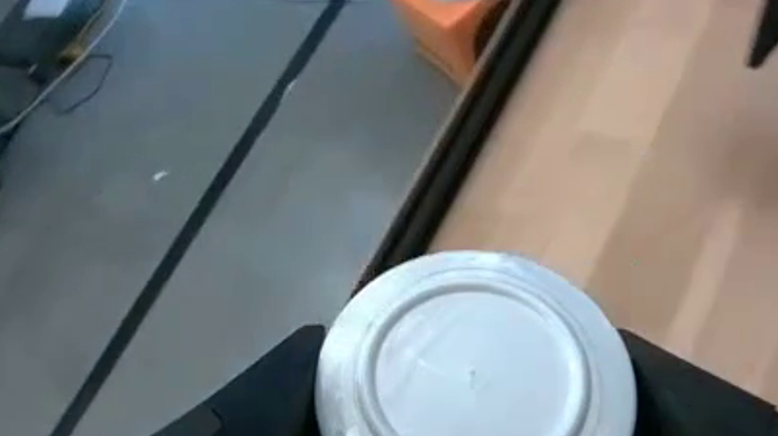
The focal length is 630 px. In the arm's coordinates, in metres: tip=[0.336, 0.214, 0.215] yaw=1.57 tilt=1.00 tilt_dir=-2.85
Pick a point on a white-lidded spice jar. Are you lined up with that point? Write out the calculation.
White-lidded spice jar: pixel (476, 402)
Where the gripper would land if lowered straight down: (446, 358)
Offset right in the image ≈ 0.009 m
Offset up in the image ≈ -0.014 m
Image right, in the arm's axes = (cos(yaw), sin(yaw)) = (cos(1.57), sin(1.57)) = (0.001, 1.000)
Image up, in the arm's axes = (-sin(yaw), cos(yaw)) = (-1.000, 0.001)
Move = offset right · image right + offset up · image up = 0.009 · (0.001, 1.000) + (-0.014) · (-1.000, 0.001) = (0.014, 0.009) m
Target = tip + move = (0.336, 0.214) + (0.014, 0.009) = (0.350, 0.223) m
Distance to move = √(0.014² + 0.009²) = 0.017 m
Lined up (within 0.02 m)? 0.017 < 0.02, so yes
